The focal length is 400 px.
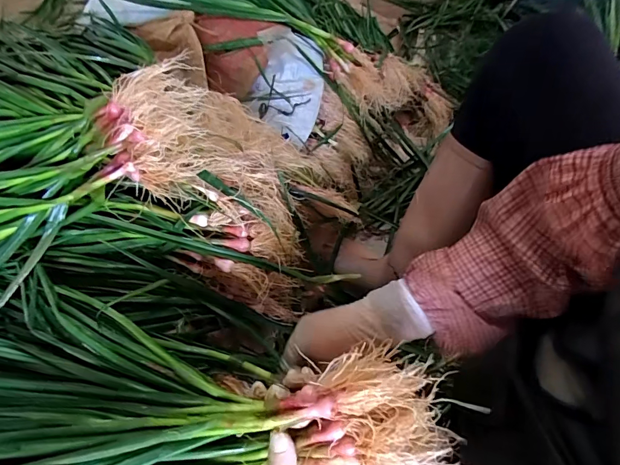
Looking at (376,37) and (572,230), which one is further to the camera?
(376,37)

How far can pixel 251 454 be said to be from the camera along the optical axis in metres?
0.32

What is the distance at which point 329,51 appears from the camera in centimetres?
73.4

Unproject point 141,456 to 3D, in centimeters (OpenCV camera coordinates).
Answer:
(-13.0, 17.2, 30.2)

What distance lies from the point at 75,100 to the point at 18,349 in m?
0.30

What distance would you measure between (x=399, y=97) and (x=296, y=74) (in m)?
0.32

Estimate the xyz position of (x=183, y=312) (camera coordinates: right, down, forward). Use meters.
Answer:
(-0.158, 0.100, 0.494)

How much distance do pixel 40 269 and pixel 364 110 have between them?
0.59m

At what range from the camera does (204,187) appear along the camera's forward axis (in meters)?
0.46

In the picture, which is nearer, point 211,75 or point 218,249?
point 218,249

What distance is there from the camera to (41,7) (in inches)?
48.21

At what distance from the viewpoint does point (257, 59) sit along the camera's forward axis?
683 millimetres

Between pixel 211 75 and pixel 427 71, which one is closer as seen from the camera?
pixel 211 75

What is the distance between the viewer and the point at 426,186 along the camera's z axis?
0.57 m

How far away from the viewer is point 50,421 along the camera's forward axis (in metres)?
0.33

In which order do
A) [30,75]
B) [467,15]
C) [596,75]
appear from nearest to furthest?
[596,75] < [30,75] < [467,15]

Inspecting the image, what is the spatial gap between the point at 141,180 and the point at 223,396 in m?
0.26

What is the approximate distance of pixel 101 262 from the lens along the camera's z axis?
48.5 centimetres

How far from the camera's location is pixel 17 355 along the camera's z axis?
39.3 centimetres

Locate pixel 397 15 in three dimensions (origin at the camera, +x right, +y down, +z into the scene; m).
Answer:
(0.261, -0.647, 1.185)

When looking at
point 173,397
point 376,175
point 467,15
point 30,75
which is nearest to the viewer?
point 173,397

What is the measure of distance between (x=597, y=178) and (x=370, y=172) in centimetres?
57.4

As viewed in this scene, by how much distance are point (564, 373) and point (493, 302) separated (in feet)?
0.26
